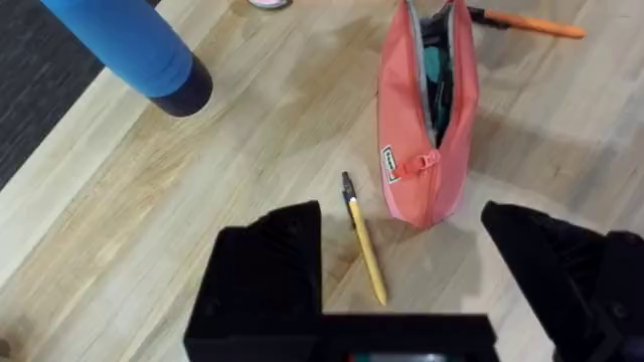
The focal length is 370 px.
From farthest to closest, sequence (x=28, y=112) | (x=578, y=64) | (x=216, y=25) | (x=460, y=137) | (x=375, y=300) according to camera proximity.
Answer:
(x=28, y=112)
(x=216, y=25)
(x=578, y=64)
(x=375, y=300)
(x=460, y=137)

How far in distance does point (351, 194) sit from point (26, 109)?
1.631m

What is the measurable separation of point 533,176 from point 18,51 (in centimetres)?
193.1

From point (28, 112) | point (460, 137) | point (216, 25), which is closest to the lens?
point (460, 137)

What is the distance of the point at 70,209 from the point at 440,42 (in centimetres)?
46.9

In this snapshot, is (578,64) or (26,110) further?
(26,110)

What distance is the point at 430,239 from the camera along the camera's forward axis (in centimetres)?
39.2

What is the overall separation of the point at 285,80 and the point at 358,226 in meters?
0.199

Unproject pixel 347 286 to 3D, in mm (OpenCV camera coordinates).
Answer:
(31, 108, 392)

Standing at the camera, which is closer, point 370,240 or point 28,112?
point 370,240

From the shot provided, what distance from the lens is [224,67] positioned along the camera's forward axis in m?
0.460

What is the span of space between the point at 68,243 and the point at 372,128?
384mm

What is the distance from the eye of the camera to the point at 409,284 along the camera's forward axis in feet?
1.265

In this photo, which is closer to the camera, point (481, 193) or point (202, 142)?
point (481, 193)

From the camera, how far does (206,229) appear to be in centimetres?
42.1

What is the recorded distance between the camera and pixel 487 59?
42.6 centimetres

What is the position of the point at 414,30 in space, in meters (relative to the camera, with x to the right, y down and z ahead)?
(0.091, -0.147, 0.350)

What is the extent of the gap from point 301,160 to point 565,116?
0.972 ft

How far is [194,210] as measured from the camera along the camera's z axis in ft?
1.400

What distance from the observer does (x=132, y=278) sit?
418mm

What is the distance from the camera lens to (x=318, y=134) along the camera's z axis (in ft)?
1.408

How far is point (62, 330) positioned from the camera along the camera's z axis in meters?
0.415

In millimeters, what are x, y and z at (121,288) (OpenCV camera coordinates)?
(-225, 118, 417)
